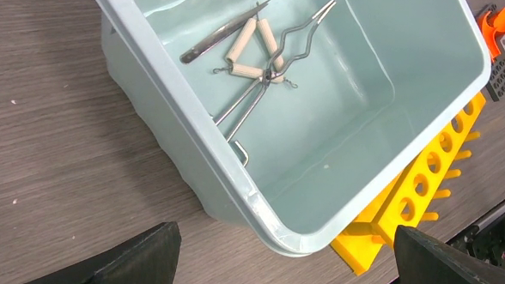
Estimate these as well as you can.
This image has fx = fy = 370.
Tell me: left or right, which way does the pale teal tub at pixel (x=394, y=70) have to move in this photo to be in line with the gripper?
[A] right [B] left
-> [B]
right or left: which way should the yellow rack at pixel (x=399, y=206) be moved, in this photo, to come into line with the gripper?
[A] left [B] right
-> [A]
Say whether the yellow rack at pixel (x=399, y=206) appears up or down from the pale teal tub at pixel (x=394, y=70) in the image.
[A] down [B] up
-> [A]
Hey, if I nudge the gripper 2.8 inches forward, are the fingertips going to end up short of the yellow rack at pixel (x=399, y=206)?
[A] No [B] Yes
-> [B]
